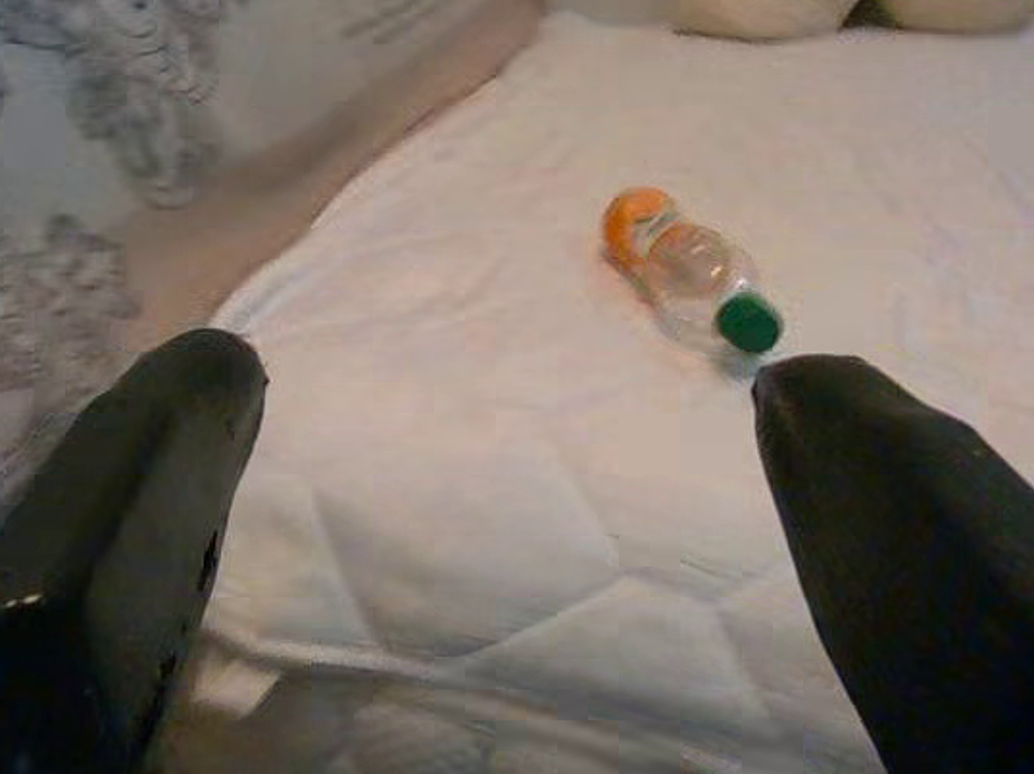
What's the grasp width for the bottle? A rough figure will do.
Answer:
around 6 cm
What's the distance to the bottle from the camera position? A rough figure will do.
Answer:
around 47 cm
